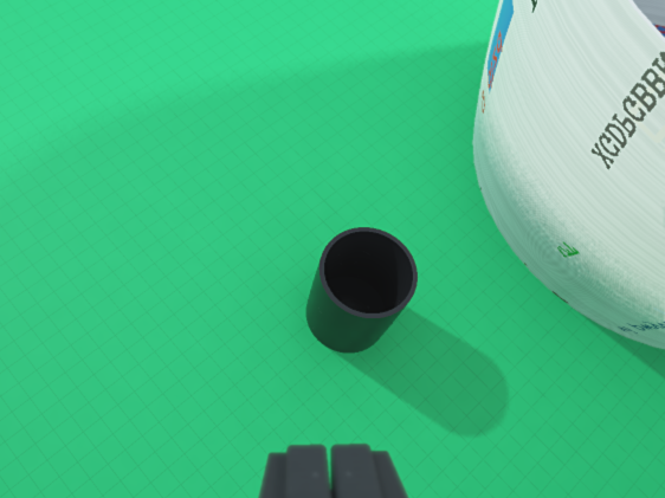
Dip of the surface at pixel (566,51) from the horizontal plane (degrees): 83
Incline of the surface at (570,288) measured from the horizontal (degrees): 75
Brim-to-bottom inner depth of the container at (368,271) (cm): 4.4
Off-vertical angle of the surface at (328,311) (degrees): 0
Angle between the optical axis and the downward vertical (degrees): 28
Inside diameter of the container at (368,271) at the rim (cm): 3.5
